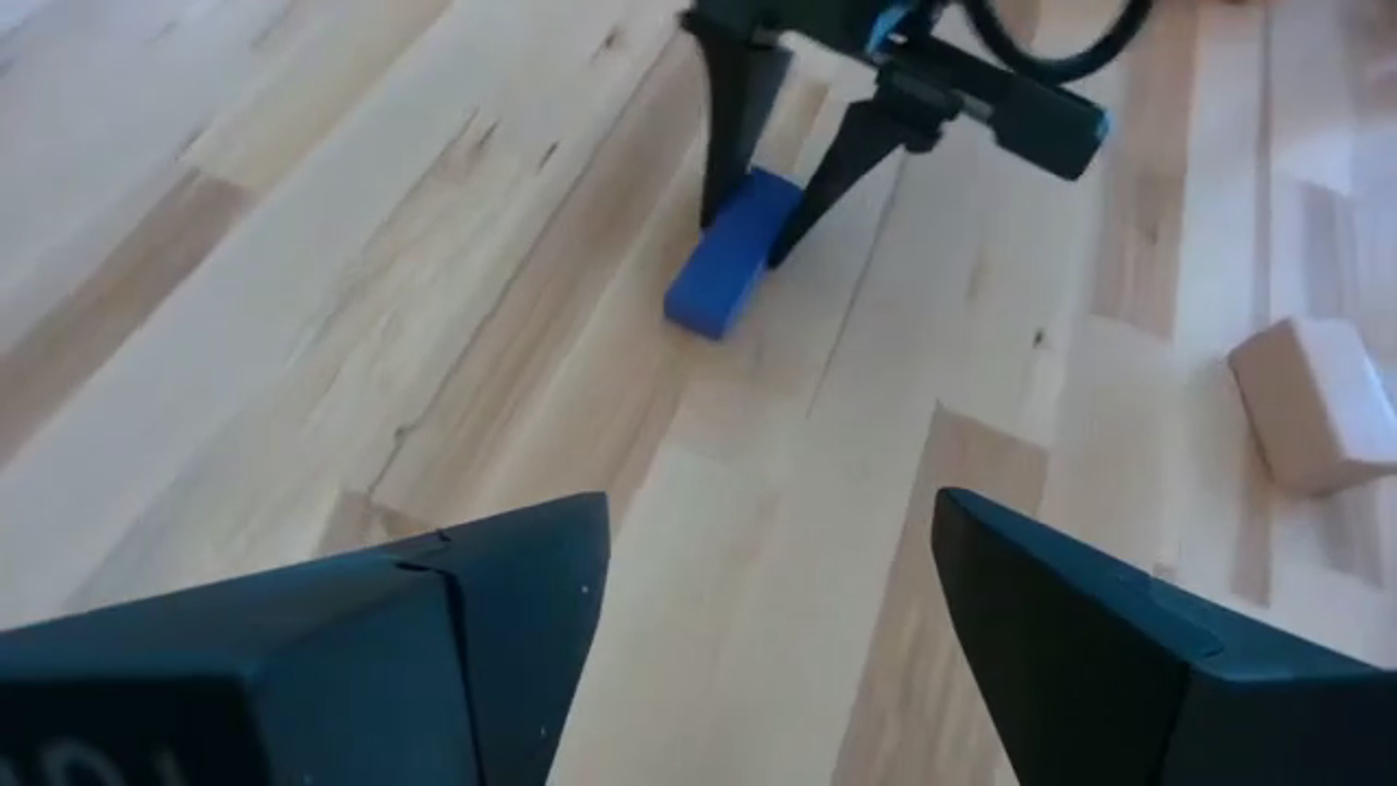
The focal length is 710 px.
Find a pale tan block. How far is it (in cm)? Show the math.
Position in the image: (1302, 367)
Endpoints: (1287, 322), (1347, 486)
Size in the image = √((1347 − 1287)² + (486 − 322)²) = 175 px
True size ≈ 6.6 cm
Depth = focal length × true size / size in the image = 710 × 6.6 / 175 = 26.8 cm
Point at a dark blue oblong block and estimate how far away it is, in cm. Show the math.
Position in the image: (714, 284)
Endpoints: (705, 234), (763, 272)
Size in the image = √((763 − 705)² + (272 − 234)²) = 69 px
True size ≈ 2.6 cm
Depth = focal length × true size / size in the image = 710 × 2.6 / 69 = 26.8 cm
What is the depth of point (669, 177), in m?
0.30
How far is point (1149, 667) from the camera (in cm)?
6.2
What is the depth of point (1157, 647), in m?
0.06
